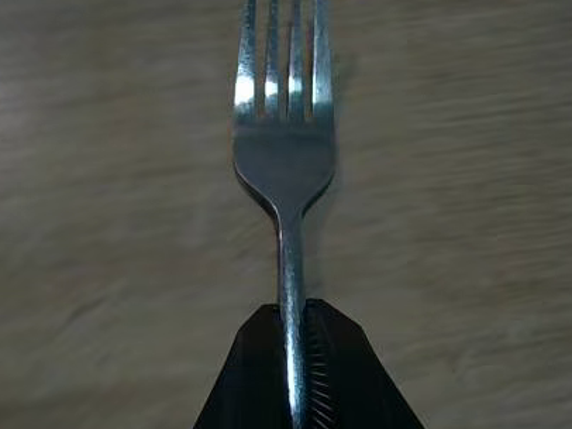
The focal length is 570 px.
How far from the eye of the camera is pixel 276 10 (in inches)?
5.73

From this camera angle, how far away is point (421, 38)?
0.475 ft

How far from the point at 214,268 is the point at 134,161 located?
3.1cm

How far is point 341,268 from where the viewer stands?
0.381 feet

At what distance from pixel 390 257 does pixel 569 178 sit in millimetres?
44

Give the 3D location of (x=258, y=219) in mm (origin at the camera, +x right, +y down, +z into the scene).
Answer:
(-6, 1, 119)

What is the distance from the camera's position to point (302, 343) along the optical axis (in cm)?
9.2

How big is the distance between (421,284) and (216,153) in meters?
0.051

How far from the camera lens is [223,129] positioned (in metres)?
0.127

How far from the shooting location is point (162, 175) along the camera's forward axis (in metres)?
0.122

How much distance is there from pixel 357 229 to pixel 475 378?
36 millimetres

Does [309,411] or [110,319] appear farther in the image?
[110,319]

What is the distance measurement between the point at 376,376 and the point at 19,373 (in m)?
0.067

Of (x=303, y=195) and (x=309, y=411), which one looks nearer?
(x=309, y=411)

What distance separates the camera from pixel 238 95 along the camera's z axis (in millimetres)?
125

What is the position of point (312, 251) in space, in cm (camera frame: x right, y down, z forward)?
(0.5, 0.8, 11.5)

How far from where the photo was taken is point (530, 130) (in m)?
0.135

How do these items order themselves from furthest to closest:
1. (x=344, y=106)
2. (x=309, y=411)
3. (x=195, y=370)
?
(x=344, y=106), (x=195, y=370), (x=309, y=411)

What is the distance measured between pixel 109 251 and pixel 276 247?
0.114ft

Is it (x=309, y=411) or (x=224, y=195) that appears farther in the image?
(x=224, y=195)

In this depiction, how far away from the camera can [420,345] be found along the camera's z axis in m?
0.112

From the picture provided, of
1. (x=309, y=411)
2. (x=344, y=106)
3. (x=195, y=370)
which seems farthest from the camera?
(x=344, y=106)

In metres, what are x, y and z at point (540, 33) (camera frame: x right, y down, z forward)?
(0.061, -0.043, 0.148)
